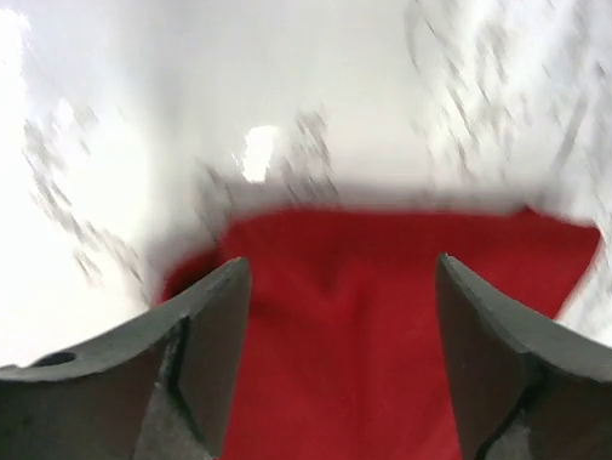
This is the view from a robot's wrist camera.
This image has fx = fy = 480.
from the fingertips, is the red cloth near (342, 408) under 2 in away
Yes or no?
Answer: no
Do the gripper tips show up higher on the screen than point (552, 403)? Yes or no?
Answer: yes
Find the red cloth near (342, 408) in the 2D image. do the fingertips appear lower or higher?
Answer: higher
